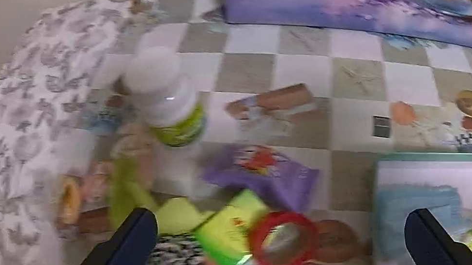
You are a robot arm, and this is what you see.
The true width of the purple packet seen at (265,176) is four centimetres.
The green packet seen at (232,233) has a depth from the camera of twenty-three centimetres.
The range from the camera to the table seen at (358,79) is thirty-three centimetres.
